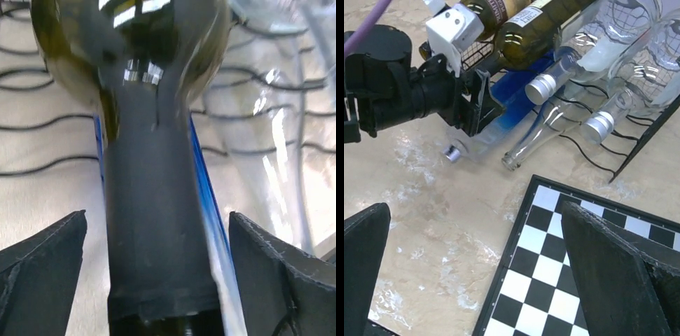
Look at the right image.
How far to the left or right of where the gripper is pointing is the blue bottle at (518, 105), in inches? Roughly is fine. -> Right: 3 inches.
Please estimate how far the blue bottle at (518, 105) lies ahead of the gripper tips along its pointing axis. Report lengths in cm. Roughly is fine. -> 37 centimetres.
